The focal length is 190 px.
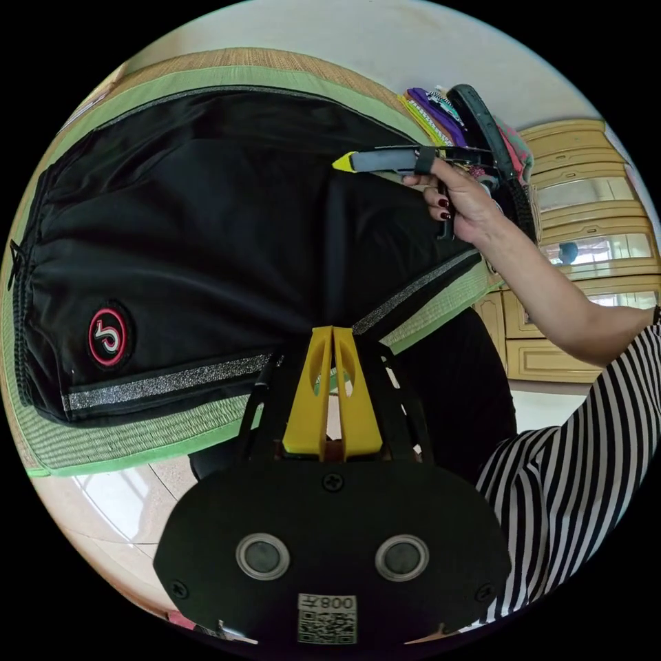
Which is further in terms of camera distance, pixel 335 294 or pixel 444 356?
pixel 444 356

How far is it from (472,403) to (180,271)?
498 millimetres

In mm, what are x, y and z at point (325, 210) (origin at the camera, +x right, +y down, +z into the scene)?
(-11, -159, 212)

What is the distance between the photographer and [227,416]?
6.62 inches

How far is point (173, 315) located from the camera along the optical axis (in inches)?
5.47

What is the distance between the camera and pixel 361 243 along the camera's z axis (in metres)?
0.242

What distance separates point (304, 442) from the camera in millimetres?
62

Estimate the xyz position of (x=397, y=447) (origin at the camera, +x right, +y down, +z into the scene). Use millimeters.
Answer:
(23, 39, 60)

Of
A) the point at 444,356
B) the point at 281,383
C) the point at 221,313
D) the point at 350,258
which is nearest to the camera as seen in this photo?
the point at 281,383

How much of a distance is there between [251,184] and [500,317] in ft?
6.106

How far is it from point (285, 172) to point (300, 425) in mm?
264

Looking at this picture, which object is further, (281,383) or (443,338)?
(443,338)

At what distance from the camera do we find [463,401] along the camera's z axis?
33.1cm

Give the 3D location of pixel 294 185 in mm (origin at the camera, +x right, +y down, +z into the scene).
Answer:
(-48, -183, 189)

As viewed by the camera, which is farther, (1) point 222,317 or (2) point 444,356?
(2) point 444,356

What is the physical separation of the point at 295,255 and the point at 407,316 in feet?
0.594

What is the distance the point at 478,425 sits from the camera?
0.292 metres

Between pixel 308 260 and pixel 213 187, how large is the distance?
0.433 feet

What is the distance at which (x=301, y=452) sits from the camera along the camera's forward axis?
6.1 centimetres

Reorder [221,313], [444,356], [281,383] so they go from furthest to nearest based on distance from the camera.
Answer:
[444,356]
[221,313]
[281,383]

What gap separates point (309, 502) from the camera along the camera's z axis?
4.2 cm

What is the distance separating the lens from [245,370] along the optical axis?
17.6cm

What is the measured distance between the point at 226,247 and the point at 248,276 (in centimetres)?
3.7
